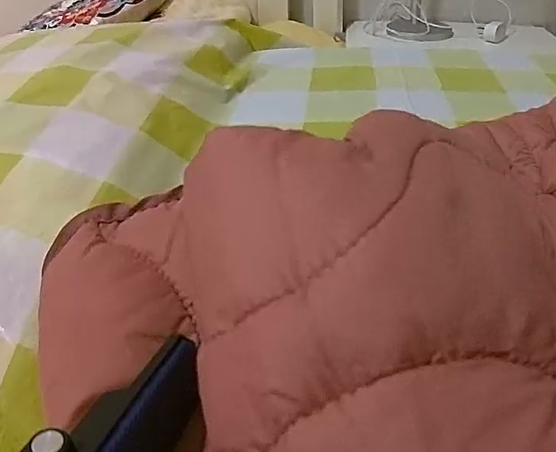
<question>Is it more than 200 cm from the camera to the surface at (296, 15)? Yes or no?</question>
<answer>no</answer>
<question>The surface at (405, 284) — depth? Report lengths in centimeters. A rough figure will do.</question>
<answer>9 cm</answer>
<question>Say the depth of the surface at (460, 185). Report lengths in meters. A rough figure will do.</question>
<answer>0.11 m</answer>
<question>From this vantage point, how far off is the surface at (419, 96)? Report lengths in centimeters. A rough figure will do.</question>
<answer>38 cm</answer>
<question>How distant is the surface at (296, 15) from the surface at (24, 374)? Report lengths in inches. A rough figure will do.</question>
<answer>44 in</answer>
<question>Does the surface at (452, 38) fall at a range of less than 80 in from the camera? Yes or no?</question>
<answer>yes</answer>
